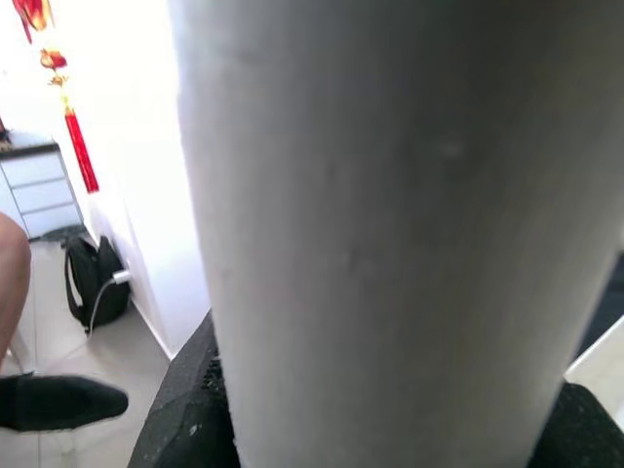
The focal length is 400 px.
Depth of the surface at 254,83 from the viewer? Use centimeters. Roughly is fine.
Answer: 5 cm.
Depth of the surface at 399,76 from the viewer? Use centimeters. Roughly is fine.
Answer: 4 cm.
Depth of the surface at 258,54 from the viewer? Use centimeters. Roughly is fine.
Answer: 4 cm.
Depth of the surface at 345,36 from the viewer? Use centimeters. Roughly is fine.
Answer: 4 cm.
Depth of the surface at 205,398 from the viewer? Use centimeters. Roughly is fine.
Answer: 6 cm.
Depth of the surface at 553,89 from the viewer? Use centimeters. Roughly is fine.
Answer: 4 cm.
